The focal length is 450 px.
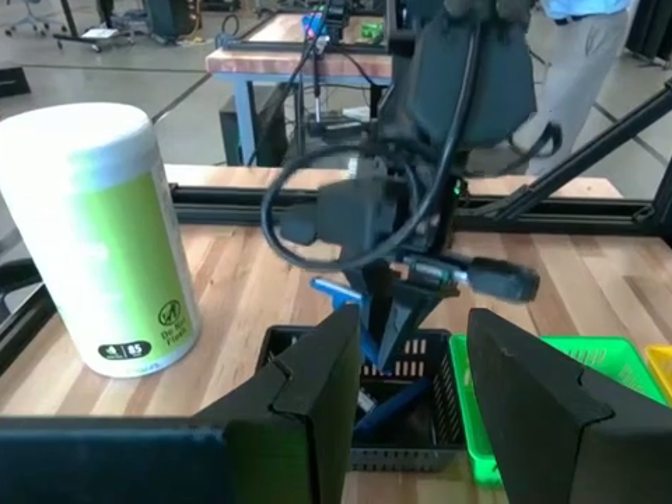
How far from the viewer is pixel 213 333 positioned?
461mm

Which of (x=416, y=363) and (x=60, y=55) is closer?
(x=416, y=363)

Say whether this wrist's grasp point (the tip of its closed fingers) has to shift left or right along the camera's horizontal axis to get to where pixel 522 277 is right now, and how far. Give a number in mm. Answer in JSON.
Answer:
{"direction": "right", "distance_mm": 90}

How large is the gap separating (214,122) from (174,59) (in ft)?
6.529

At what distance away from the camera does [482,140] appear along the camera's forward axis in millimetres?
229

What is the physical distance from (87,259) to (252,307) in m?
0.184

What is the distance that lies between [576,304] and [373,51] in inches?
50.69

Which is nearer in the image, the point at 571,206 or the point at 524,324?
the point at 524,324

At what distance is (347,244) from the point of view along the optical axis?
27.3cm

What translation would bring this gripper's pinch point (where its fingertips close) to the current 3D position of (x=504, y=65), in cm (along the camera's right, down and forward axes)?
(6.6, -11.5, 11.6)

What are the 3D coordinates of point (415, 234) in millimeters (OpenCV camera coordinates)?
(48, -11, 270)

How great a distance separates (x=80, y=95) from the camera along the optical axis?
3.788 m

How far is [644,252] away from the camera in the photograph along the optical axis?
563 millimetres

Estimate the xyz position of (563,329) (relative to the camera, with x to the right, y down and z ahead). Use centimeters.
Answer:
(23.8, 8.1, 45.3)

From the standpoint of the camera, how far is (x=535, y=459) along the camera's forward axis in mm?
69

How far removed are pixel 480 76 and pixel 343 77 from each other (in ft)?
4.618

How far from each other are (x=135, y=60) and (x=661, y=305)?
206.07 inches

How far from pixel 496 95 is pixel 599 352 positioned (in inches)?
10.03

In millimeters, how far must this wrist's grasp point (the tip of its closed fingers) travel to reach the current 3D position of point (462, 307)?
399

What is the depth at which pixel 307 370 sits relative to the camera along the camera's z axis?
0.073 metres

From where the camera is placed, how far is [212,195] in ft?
2.183

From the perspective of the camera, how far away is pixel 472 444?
0.957 ft

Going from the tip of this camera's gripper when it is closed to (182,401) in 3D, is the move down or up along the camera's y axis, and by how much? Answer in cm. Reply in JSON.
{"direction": "down", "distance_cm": 10.7}

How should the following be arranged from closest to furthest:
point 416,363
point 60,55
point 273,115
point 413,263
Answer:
point 413,263 < point 416,363 < point 273,115 < point 60,55

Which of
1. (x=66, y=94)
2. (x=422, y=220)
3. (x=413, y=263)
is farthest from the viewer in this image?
(x=66, y=94)

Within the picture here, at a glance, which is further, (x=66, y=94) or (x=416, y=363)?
(x=66, y=94)

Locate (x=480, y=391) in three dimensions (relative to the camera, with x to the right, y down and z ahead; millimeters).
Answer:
(31, 30, 94)
